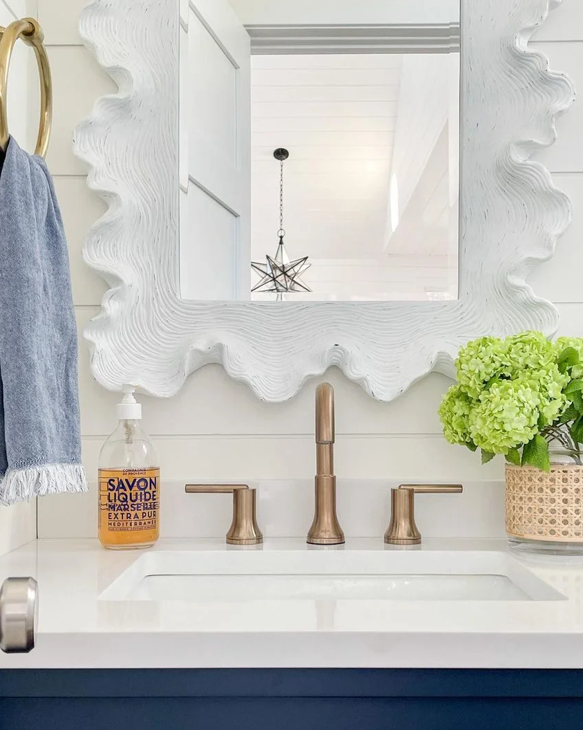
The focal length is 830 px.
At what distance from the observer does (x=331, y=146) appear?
1.34 m

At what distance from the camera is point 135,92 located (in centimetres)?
132

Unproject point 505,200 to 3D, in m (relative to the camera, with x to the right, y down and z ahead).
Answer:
(0.34, -0.26, 1.32)

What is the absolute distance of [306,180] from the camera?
4.37ft

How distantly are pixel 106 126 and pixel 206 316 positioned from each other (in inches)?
13.4

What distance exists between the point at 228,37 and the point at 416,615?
982 millimetres

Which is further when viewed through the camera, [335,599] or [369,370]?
[369,370]

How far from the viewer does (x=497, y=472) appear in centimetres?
132

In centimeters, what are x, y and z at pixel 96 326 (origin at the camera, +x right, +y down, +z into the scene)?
(-31, -6, 129)

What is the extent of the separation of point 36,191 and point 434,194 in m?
0.63

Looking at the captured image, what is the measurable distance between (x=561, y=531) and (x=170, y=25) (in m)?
0.98

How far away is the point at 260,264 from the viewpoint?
133cm

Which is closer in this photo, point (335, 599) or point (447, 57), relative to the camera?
point (335, 599)

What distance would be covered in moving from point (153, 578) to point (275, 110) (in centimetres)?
75

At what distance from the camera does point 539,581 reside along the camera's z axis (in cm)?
96

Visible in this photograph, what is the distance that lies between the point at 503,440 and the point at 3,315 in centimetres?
65

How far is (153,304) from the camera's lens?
1.31 m

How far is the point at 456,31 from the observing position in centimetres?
135

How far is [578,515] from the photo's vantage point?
112 centimetres

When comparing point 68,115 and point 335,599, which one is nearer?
point 335,599

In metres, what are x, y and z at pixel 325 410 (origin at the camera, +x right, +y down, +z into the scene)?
(0.05, 0.07, 1.23)
